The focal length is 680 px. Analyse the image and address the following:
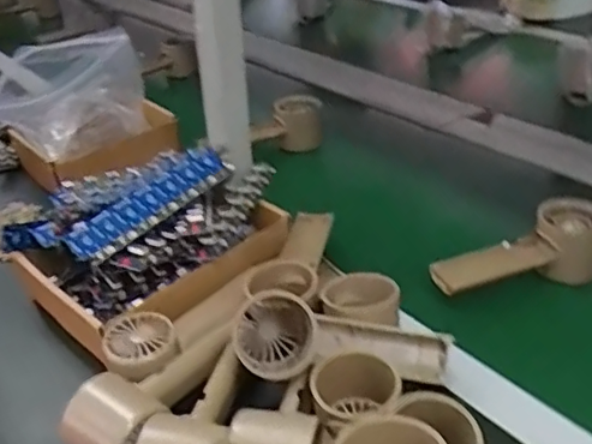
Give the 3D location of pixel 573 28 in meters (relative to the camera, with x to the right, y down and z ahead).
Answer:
(0.487, -0.341, 1.227)

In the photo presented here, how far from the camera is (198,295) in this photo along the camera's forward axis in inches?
22.68

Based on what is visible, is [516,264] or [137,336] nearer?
[137,336]

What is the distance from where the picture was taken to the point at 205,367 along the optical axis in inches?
19.66

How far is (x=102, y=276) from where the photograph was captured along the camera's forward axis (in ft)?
1.853

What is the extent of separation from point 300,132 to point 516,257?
0.356 metres

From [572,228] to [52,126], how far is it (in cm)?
56.6

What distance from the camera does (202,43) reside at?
60.5 centimetres

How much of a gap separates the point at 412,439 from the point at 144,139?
1.741 ft

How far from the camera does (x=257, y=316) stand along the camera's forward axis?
518 mm

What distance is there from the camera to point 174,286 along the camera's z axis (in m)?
0.558

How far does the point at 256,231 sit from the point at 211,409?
0.198m

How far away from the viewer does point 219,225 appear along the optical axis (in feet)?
1.928

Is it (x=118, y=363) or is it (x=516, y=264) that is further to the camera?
(x=516, y=264)

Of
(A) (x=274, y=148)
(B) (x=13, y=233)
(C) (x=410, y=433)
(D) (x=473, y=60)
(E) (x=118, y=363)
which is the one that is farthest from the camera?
(D) (x=473, y=60)

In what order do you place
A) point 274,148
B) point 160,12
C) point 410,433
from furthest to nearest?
point 160,12 → point 274,148 → point 410,433

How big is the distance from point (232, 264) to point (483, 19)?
780 mm

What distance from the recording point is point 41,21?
5.412 feet

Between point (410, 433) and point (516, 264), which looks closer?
point (410, 433)

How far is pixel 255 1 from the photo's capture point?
170.0 centimetres

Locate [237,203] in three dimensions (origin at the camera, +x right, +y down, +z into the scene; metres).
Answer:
(-0.054, -0.017, 0.627)

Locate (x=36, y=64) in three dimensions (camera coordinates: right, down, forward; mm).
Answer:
(-281, -171, 728)

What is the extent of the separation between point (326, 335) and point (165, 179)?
201 mm
